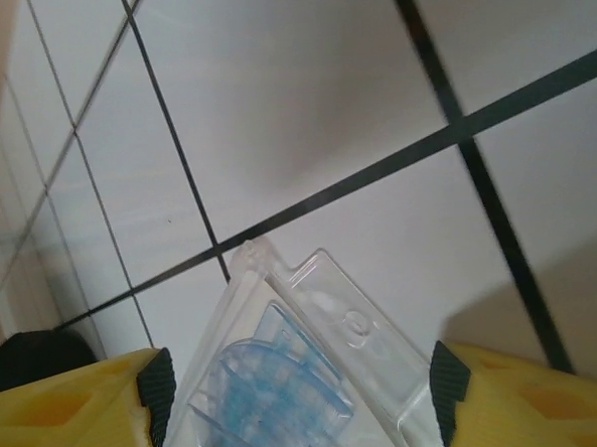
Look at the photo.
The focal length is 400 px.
**Where along the depth axis is the pack near (303, 379), counting from the camera?
Options: 3.9cm | 2.1cm | 13.1cm | 7.2cm**
13.1cm

**Any idea how far point (118, 346) is from the pack near (303, 379)?
Options: 25.9cm | 13.1cm | 36.3cm | 18.4cm**
18.4cm

**For this image, determine the depth of point (320, 155).
Options: 34.9cm | 10.6cm | 19.2cm**
10.6cm

